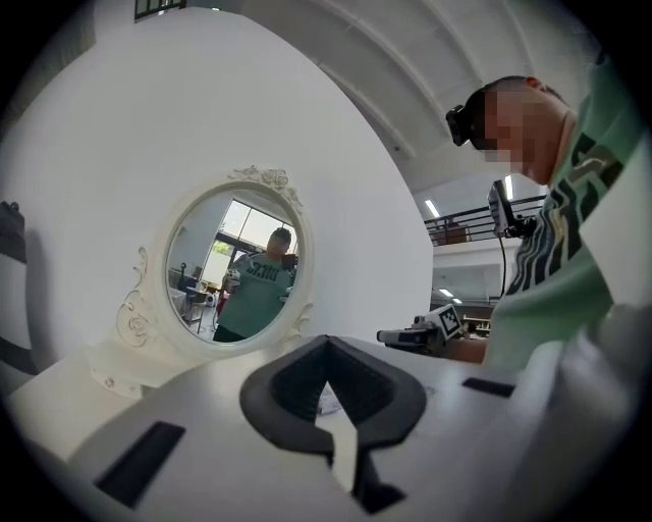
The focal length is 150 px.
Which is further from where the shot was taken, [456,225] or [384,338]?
[456,225]

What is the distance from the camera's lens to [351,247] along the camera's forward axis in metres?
0.750

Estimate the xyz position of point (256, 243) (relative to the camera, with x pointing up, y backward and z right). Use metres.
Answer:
(0.068, -0.525, -0.248)

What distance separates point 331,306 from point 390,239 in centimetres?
62.9

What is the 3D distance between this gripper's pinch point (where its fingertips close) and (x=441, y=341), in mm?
310

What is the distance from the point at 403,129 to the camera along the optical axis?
3.591 meters

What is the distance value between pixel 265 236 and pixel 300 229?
0.135 meters

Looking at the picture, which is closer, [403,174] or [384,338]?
[384,338]

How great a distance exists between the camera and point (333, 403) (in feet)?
1.541

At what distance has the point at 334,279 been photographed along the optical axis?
672 mm

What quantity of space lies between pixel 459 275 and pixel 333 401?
473.4 centimetres

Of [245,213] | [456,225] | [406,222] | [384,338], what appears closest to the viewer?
[384,338]

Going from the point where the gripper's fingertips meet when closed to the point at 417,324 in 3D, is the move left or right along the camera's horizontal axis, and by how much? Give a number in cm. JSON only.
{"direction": "right", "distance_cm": 22.4}

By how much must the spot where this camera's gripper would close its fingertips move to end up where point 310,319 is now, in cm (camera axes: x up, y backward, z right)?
(-17.7, -48.0, -6.7)

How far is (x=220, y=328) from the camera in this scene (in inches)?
17.09

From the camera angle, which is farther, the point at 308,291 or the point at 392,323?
the point at 392,323

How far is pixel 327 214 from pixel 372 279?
0.428 meters

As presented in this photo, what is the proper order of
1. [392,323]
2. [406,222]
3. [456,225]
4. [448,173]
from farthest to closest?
[448,173] → [456,225] → [406,222] → [392,323]

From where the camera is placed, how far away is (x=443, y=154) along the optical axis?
139.15 inches

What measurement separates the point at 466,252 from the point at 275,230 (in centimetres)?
373.6

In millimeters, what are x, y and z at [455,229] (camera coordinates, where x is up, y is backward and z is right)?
(772, -3006, 3139)

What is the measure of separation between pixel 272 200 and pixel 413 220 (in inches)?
48.67

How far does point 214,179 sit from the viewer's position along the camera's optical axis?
41.4 cm

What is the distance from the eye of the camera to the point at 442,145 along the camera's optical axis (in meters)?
3.466

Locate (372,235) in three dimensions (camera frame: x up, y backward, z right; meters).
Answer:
(0.156, -0.859, 0.272)

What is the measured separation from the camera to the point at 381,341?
0.987ft

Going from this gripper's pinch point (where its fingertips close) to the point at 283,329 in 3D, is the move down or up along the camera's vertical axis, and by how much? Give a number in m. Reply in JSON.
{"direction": "down", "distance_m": 0.194}
